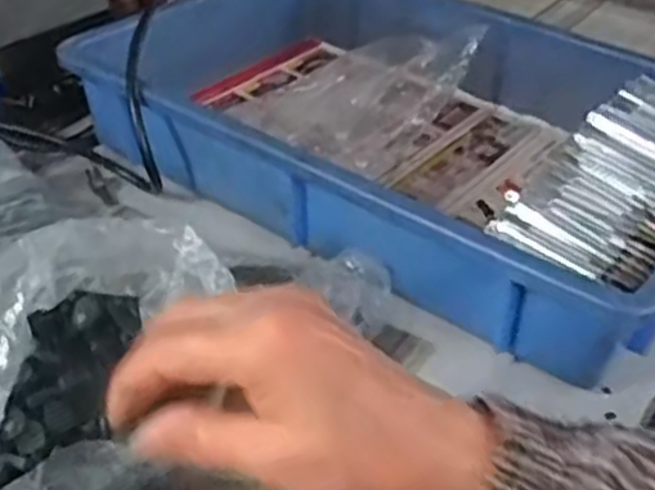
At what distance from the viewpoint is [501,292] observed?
43.9cm

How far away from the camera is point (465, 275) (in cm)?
45.0

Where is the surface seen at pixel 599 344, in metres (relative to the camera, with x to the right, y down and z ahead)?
(0.137, 0.050, 0.417)

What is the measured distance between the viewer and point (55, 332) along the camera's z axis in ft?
1.469

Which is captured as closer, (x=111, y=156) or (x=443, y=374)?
(x=443, y=374)

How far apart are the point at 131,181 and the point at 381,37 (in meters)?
0.284

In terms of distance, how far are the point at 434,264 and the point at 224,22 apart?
36.1 cm

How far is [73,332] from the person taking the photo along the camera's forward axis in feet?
1.479

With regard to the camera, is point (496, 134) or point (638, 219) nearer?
point (638, 219)

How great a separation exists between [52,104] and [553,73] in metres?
0.402

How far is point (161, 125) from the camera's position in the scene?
571 mm

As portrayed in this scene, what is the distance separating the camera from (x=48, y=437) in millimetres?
388

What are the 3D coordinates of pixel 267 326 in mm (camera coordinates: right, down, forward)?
(-19, 26, 265)

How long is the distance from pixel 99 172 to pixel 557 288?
13.18 inches

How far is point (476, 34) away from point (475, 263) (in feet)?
1.017

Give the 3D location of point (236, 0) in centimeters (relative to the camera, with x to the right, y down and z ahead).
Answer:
(-7.7, -20.5, 72.5)

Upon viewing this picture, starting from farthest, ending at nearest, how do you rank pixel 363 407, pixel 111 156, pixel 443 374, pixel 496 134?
pixel 496 134 → pixel 111 156 → pixel 443 374 → pixel 363 407

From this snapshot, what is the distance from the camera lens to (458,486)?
27.1 cm

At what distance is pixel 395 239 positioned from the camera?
47.3 cm

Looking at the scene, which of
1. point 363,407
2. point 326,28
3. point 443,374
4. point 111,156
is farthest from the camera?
point 326,28

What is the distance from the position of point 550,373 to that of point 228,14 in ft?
1.414

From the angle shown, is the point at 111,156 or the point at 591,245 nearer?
the point at 591,245

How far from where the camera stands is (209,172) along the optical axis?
566 mm
